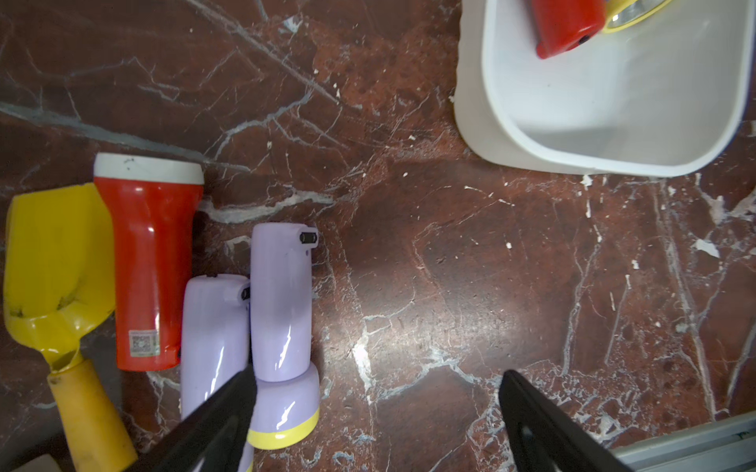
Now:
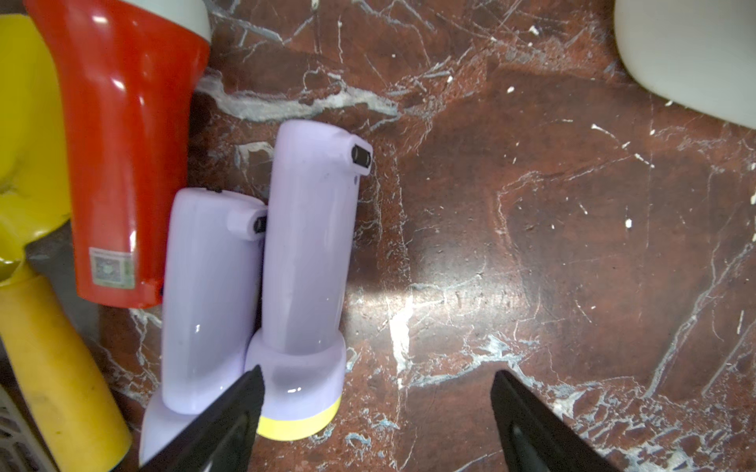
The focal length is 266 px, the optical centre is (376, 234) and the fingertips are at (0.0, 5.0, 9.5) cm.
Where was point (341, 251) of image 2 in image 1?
[303, 302]
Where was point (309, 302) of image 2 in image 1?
[285, 342]
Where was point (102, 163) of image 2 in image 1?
[138, 274]
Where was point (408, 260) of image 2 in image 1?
[358, 300]
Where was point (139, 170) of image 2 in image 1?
[162, 273]
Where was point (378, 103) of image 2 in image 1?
[319, 197]
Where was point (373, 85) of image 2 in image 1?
[314, 187]
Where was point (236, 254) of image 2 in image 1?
[231, 317]
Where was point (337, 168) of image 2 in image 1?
[292, 248]
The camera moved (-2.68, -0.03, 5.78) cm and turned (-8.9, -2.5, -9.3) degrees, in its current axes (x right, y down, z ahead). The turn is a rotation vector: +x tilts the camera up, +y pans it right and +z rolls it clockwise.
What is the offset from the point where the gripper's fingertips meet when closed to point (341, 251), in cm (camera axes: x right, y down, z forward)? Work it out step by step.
In image 1: (303, 302)
Lens distortion: small
Without the rotation = (303, 302) rotated by (8.9, 2.5, 9.3) degrees = (310, 248)
Shift in x = 310 - 341 = -31 px
Pixels from centre = 310 - 376 = -66 px
Depth = (focal length * move right - pixels from centre * move ahead) / shift = (266 * (-2.68) - (-66) * 5.78) / (-31) = (-712.88 - (-381.48)) / (-31) = -331.4 / (-31) = 10.7 cm
Right of the camera = (x - centre x) * depth / focal length = (341 - 376) * 10.7 / 266 = -1.4 cm
Down from the camera = (y - centre y) * depth / focal length = (251 - 234) * 10.7 / 266 = 0.7 cm
Offset = (right, down, depth) - fingertips = (-1.4, 0.7, 10.7) - (0.0, 5.0, 9.5) = (-1.4, -4.3, 1.2) cm
Between the fingers? no
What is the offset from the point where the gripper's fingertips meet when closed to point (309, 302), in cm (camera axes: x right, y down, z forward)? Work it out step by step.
In image 1: (285, 342)
Lens distortion: small, but non-square pixels can throw off triangulation
Depth ≈ 10.8 cm
Right of the camera ≈ -2.7 cm
Down from the camera ≈ 2.6 cm
Offset = (right, down, depth) - fingertips = (-2.7, 2.6, 10.8) - (0.0, 5.0, 9.5) = (-2.7, -2.4, 1.3) cm
Between the fingers? no
